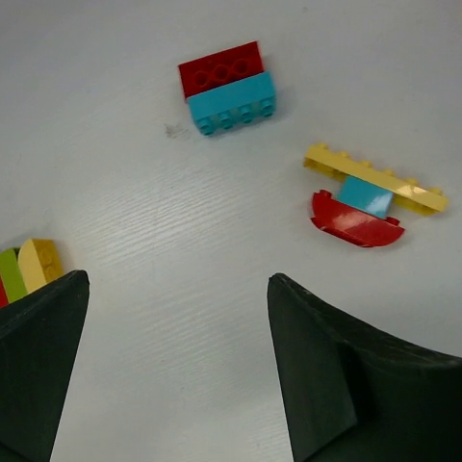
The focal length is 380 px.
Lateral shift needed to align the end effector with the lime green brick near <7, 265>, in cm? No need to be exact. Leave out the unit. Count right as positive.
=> -14
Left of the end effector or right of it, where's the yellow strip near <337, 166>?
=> right
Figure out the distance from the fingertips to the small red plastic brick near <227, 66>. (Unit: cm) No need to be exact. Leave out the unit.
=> 20
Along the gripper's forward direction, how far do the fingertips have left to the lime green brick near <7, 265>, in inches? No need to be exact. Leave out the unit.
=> 4
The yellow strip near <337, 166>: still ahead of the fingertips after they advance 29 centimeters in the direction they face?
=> No
